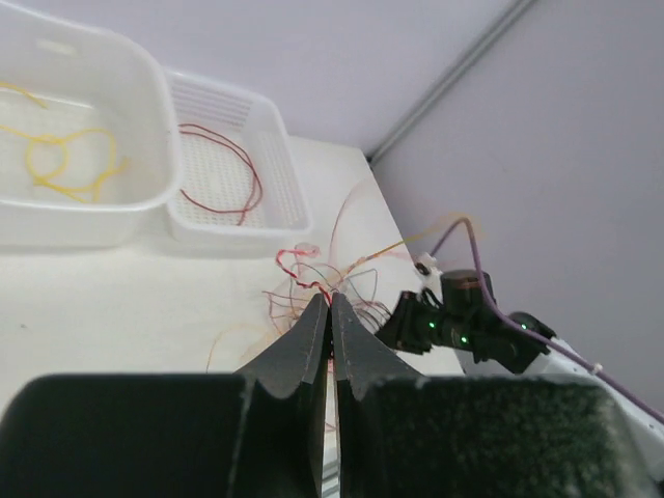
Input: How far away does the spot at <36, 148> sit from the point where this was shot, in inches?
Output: 25.2 inches
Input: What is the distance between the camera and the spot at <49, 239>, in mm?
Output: 553 millimetres
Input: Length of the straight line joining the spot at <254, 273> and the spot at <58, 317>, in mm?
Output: 309 millimetres
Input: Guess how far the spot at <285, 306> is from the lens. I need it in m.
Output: 0.746 metres
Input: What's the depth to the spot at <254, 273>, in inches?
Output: 29.5 inches
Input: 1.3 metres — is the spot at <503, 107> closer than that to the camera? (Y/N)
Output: Y
